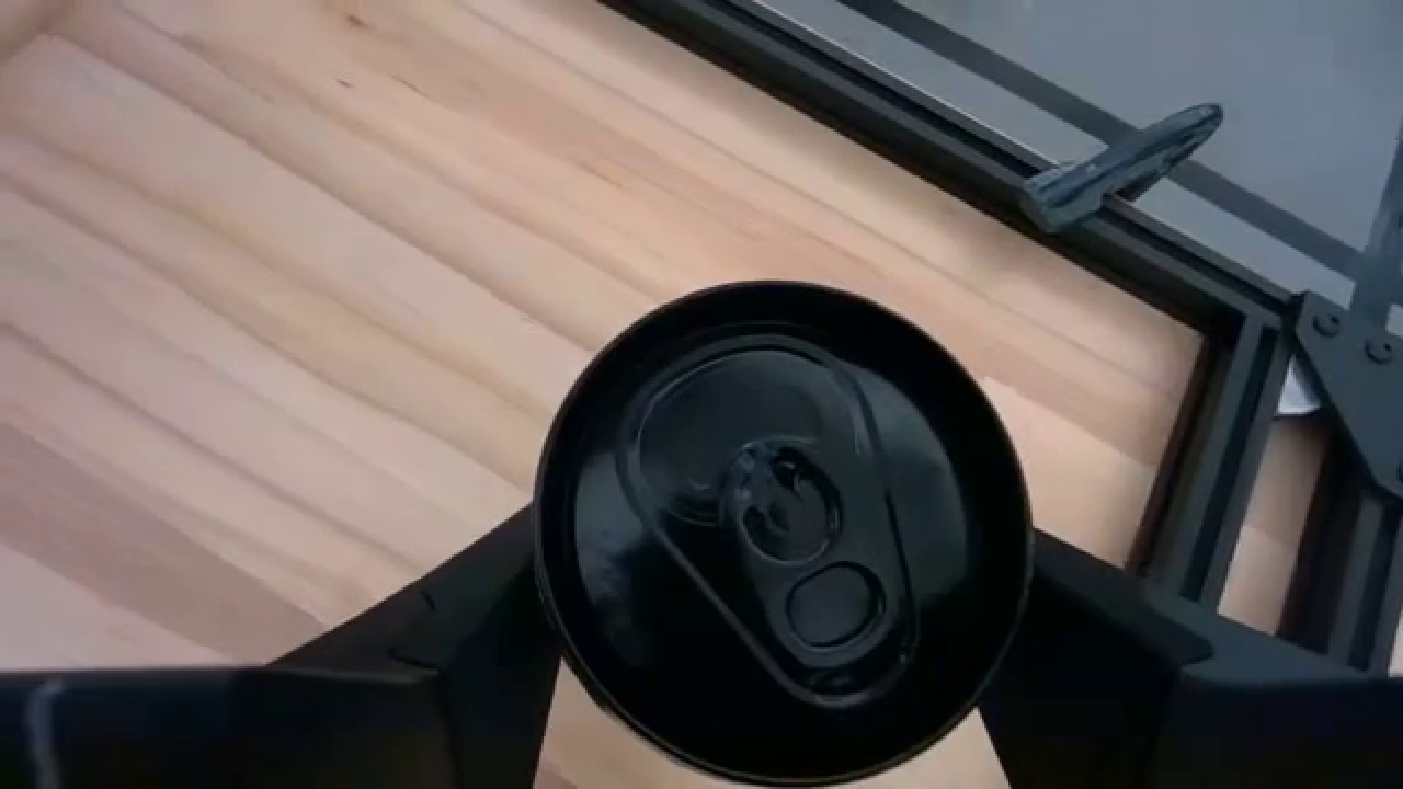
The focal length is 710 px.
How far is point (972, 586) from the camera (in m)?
0.080
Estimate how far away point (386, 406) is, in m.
0.233
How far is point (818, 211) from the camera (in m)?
0.273
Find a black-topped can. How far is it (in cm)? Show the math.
Position in the image: (785, 533)
Endpoints: (538, 533), (1029, 533)
Size in pixels = 1029 − 538 = 491 px
True size ≈ 5.6 cm
Distance from the camera = focal length × true size ÷ size in pixels = 710 × 5.6 ÷ 491 = 8.1 cm
